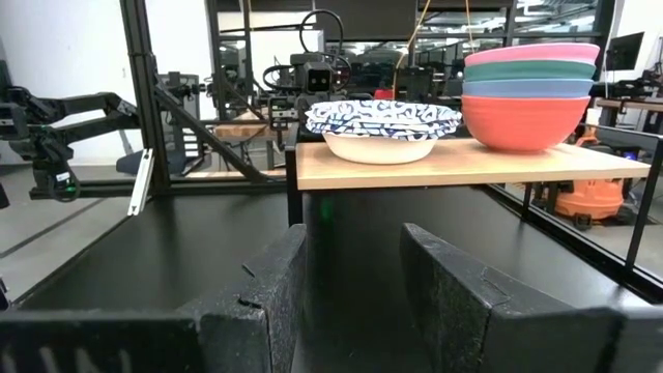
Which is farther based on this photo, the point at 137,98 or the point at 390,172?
the point at 137,98

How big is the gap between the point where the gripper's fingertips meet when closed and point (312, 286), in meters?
0.326

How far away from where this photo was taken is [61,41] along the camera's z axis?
127.29 inches

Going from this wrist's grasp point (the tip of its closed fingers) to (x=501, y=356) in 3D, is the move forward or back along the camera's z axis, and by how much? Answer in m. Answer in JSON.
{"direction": "back", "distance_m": 0.052}

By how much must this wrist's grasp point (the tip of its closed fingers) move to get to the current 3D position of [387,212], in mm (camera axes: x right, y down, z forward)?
(100, 33, 531)

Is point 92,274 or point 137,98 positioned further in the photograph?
point 137,98

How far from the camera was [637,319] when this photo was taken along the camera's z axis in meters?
0.036

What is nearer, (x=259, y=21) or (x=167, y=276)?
(x=167, y=276)

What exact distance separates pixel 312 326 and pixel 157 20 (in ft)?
11.119

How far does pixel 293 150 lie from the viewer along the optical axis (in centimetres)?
32.8

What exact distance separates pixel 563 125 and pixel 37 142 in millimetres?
939

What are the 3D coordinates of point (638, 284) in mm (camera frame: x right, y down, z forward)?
(371, 119, 400)

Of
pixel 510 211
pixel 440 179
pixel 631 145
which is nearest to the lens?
pixel 440 179

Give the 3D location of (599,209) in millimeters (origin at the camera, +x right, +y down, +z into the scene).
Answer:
(2069, 185, 2556)

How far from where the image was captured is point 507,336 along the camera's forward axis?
5.6 centimetres

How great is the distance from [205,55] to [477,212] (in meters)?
2.997

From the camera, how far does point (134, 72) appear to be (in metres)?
0.677

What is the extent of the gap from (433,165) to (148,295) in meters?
0.370

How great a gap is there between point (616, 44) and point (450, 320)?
16.600 feet

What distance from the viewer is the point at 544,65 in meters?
0.358

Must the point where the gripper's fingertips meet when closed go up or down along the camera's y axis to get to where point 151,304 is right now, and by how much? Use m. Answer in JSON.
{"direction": "down", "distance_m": 0.118}

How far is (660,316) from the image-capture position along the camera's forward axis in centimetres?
3.6

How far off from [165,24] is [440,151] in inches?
128.46

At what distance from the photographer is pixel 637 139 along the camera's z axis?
3.102 m

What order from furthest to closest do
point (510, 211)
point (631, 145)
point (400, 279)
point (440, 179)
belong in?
point (631, 145)
point (510, 211)
point (400, 279)
point (440, 179)

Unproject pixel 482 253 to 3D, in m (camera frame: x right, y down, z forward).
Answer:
(0.221, 0.098, 0.487)

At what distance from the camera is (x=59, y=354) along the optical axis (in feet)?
0.118
